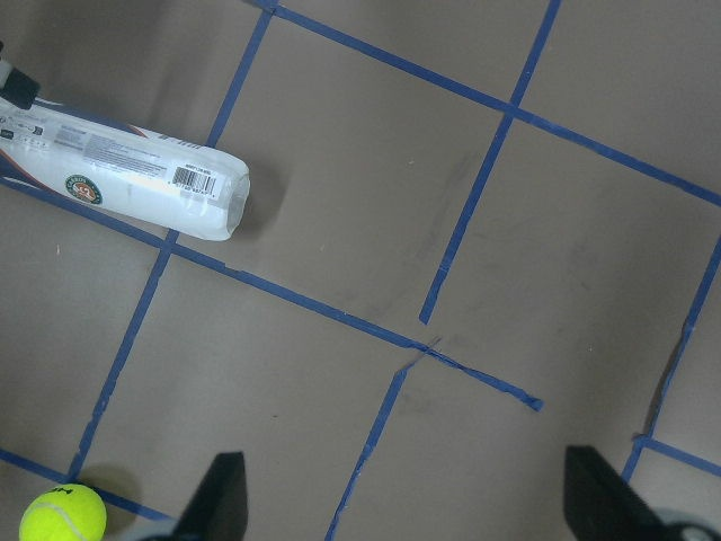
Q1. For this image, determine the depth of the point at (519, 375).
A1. 488 mm

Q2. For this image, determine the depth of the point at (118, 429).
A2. 479 mm

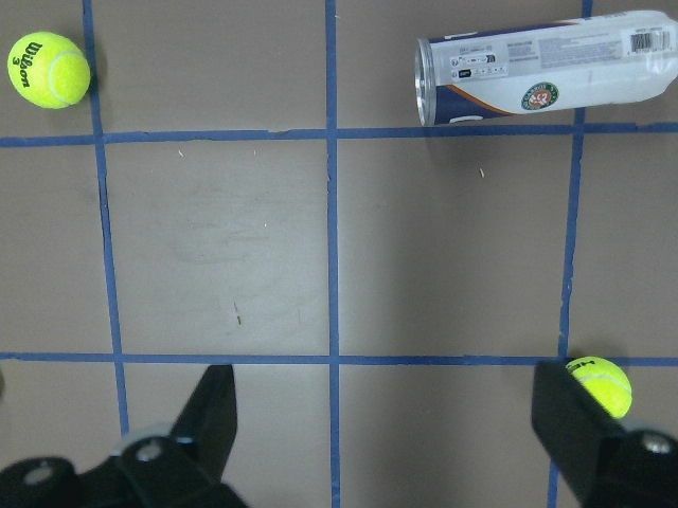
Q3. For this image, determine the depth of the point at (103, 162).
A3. 504 mm

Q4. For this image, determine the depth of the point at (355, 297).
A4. 515 mm

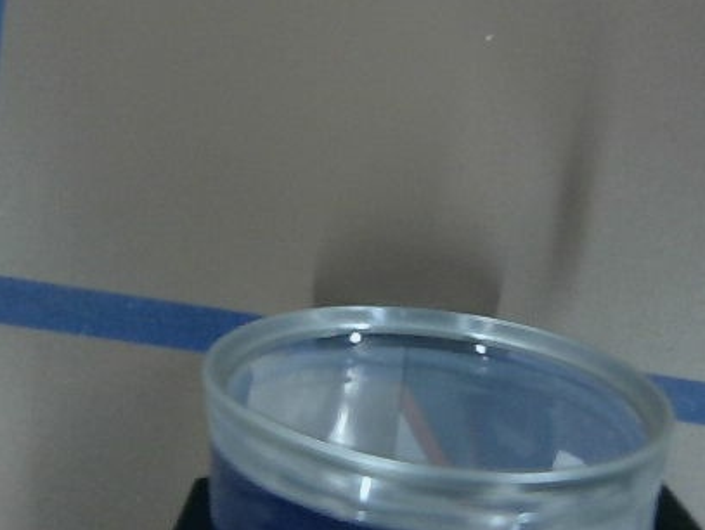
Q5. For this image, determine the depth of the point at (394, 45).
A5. 158 mm

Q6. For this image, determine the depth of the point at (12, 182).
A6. 158 mm

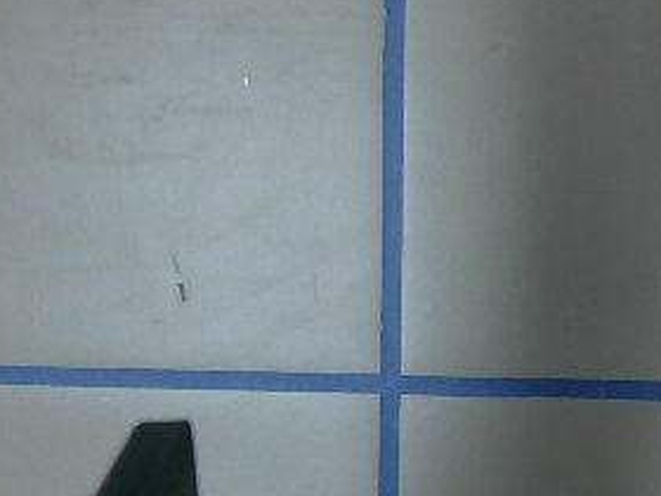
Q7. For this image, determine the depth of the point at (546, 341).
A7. 524 mm

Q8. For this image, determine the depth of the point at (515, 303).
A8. 521 mm

